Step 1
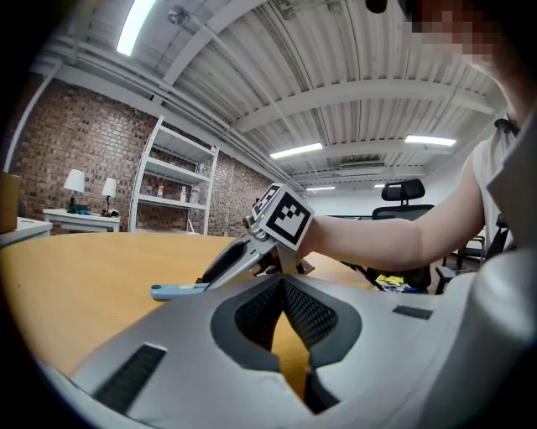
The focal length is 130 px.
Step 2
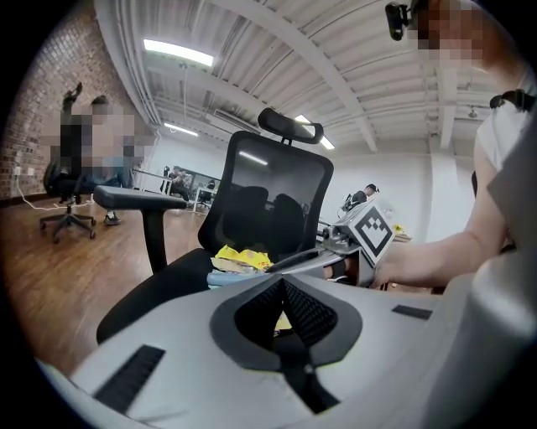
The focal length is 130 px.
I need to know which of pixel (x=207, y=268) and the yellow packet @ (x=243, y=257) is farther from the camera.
the yellow packet @ (x=243, y=257)

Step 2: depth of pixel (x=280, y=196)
0.54 meters

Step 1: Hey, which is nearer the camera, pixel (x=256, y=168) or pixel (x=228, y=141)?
pixel (x=228, y=141)

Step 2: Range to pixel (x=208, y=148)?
3.94 meters

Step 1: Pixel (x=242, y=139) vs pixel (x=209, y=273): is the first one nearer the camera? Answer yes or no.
no

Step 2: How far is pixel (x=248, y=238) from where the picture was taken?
0.49 meters

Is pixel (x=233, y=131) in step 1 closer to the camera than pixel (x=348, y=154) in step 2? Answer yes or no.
yes

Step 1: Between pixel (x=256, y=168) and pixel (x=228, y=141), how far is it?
1.18 meters

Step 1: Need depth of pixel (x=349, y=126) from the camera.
2.25 meters

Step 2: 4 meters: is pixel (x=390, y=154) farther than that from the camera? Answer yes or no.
no

